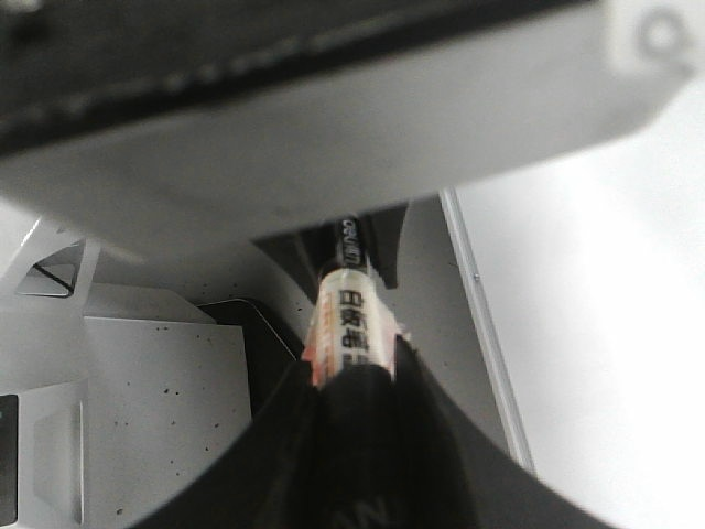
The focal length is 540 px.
How much more remote from the camera is point (x=403, y=454) than point (x=36, y=110) in cm?
Answer:
around 2.7 centimetres
camera to point (x=274, y=325) distance pls
In cm, please.
Answer:
around 101.5 centimetres
Camera-wise, point (x=488, y=243) or point (x=564, y=65), which is closer?
Answer:
point (x=564, y=65)
Point (x=322, y=175): less than 4 centimetres from camera? True or false?
Answer:
false
Point (x=315, y=95) is how far from the camera in cm?
Answer:
around 6.6 centimetres
Distance, point (x=36, y=110) to point (x=315, y=95) in cm?
Answer:
around 3.4 centimetres
